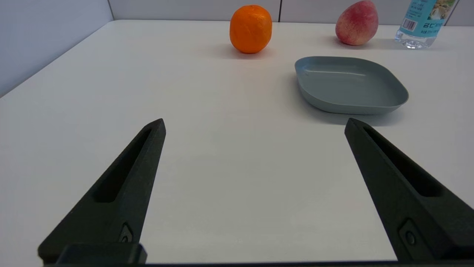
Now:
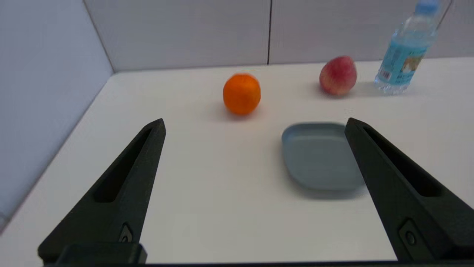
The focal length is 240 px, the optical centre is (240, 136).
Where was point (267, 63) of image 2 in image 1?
[278, 21]
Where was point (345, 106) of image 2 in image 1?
[364, 55]
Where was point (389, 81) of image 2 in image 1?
[413, 31]
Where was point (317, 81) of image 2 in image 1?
[332, 34]
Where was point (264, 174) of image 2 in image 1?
[272, 99]
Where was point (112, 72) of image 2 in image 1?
[112, 19]
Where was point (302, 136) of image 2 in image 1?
[317, 71]
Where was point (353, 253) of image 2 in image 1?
hidden
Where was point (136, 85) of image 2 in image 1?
[136, 29]
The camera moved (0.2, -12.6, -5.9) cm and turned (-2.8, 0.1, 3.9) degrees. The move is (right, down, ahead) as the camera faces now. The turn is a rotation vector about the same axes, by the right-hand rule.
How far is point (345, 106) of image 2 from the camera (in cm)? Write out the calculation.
In image 1: (364, 55)
Lens distortion: small
Without the rotation = (364, 55) rotated by (2.8, -0.1, -3.9) degrees = (360, 33)
Parallax in y = 33 - 106 = -73 px
Pixels from centre = 33 - 136 = -103 px
Depth = (focal length · move down - pixels from centre · move ahead) / parallax = (240 · (-12.6) - (-103) · (-5.9)) / (-73) = (-3024 - 607.7) / (-73) = -3631.7 / (-73) = 49.7 cm
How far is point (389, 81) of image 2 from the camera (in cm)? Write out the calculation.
In image 1: (413, 31)
Lens distortion: small
Without the rotation = (413, 31) rotated by (2.8, -0.1, -3.9) degrees = (408, 5)
Parallax in y = 5 - 81 = -76 px
Pixels from centre = 5 - 136 = -131 px
Depth = (focal length · move down - pixels from centre · move ahead) / parallax = (240 · (-12.6) - (-131) · (-5.9)) / (-76) = (-3024 - 772.9) / (-76) = -3796.9 / (-76) = 50.0 cm
